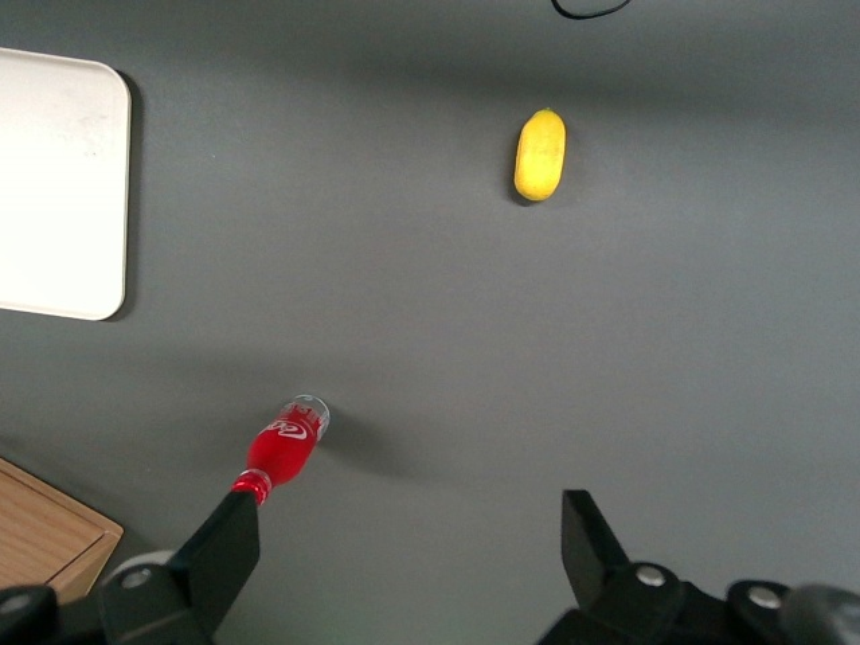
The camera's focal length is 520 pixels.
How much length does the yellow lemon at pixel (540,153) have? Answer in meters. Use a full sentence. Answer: Measured end to end, the yellow lemon at pixel (540,153) is approximately 0.091 m.
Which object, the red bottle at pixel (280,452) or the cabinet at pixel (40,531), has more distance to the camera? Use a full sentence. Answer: Of the red bottle at pixel (280,452) and the cabinet at pixel (40,531), the one sitting further away is the cabinet.
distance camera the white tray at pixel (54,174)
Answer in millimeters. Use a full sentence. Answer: The camera sees the white tray at pixel (54,174) at a depth of 546 mm.
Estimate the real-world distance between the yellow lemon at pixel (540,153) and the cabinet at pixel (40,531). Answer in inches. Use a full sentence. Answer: The real-world distance between the yellow lemon at pixel (540,153) and the cabinet at pixel (40,531) is approximately 25.8 in.
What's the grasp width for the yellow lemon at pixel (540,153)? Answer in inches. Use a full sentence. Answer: To grasp the yellow lemon at pixel (540,153), the gripper must open about 1.8 in.
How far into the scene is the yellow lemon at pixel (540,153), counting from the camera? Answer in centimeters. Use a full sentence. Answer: From the viewpoint of this photo, the yellow lemon at pixel (540,153) is 49.8 cm away.
